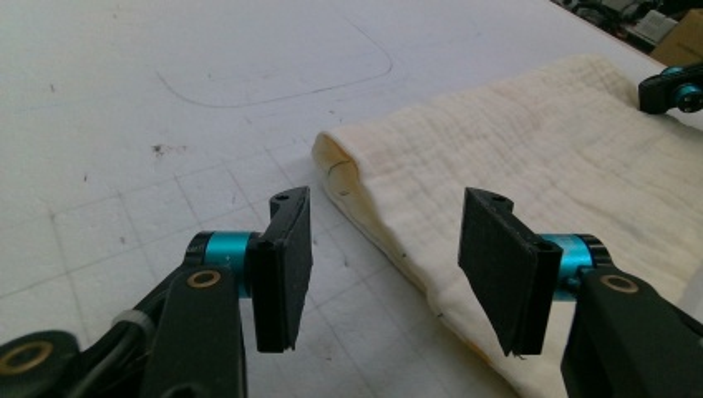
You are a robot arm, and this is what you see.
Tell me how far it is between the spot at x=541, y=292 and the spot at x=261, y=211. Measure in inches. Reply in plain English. The spot at x=541, y=292 and the spot at x=261, y=211 sit about 4.0 inches from each other.
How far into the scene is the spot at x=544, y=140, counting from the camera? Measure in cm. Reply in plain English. The spot at x=544, y=140 has a depth from the camera of 22.2 centimeters.
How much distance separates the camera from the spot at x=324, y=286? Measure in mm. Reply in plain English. Seen from the camera, the spot at x=324, y=286 lies at a depth of 127 millimeters.
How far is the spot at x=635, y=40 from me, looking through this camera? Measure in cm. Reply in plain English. The camera is separated from the spot at x=635, y=40 by 276.2 centimeters.
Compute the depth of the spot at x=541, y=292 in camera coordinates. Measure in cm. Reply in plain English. The spot at x=541, y=292 sits 7.0 centimeters from the camera.
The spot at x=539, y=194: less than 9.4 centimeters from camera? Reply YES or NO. NO
